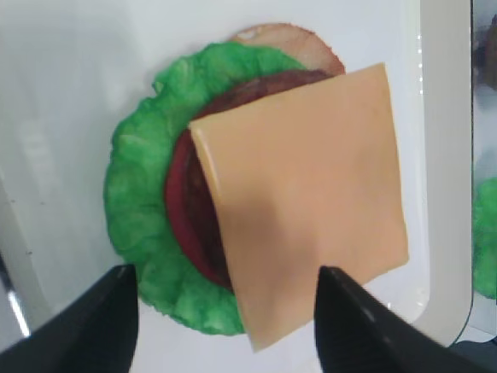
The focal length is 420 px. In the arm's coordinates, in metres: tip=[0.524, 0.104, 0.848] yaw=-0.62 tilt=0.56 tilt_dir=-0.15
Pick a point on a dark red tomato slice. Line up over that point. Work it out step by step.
Dark red tomato slice: pixel (179, 196)
Spot straight below the gripper: (169, 245)
Error right in the image ≈ 0.001 m
Error up in the image ≈ 0.021 m
Image right, in the arm's axes = (cos(yaw), sin(yaw)) = (cos(-0.62), sin(-0.62)) = (0.814, -0.581)
Image up, in the arm's axes = (-sin(yaw), cos(yaw)) = (0.581, 0.814)
Move = error right · image right + error up · image up = 0.001 · (0.814, -0.581) + 0.021 · (0.581, 0.814) = (0.013, 0.017) m
New position = tip + move = (0.524, 0.104) + (0.013, 0.017) = (0.537, 0.121) m
Distance to move = √(0.013² + 0.017²) = 0.021 m
Lined up before moving (within 0.02 m)? 0.021 ≥ 0.02, so no
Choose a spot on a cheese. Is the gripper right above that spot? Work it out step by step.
Cheese: pixel (301, 196)
Spot straight below the gripper: (169, 245)
Error right in the image ≈ 0.040 m
Error up in the image ≈ 0.020 m
Image right, in the arm's axes = (cos(yaw), sin(yaw)) = (cos(-0.62), sin(-0.62)) = (0.814, -0.581)
Image up, in the arm's axes = (-sin(yaw), cos(yaw)) = (0.581, 0.814)
Move = error right · image right + error up · image up = 0.040 · (0.814, -0.581) + 0.020 · (0.581, 0.814) = (0.044, -0.007) m
New position = tip + move = (0.524, 0.104) + (0.044, -0.007) = (0.568, 0.097) m
Distance to move = √(0.044² + (-0.007)²) = 0.045 m
Lined up (within 0.02 m)? 0.045 ≥ 0.02, so no
